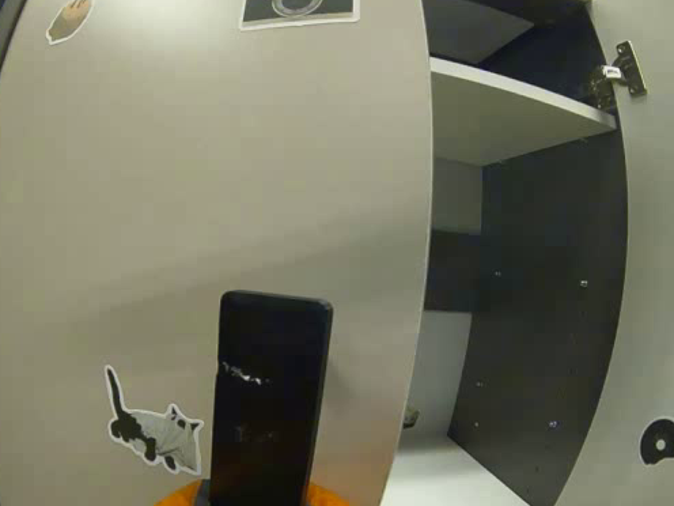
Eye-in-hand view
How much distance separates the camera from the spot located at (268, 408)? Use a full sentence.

Seen from the camera, the spot located at (268, 408) lies at a depth of 10.8 cm.

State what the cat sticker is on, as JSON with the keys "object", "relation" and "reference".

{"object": "cat sticker", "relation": "on", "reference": "light grey cabinet door"}

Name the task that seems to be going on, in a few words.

Opening or closing a cabinet door

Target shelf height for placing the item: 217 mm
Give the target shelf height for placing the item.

217 mm

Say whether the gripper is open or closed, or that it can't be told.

Can't be told from this view

